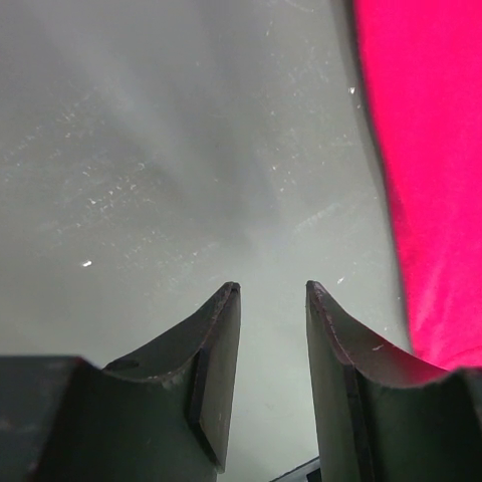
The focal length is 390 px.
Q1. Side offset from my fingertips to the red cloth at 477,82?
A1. About 79mm to the right.

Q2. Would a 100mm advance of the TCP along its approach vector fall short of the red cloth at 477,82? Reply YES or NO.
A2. NO

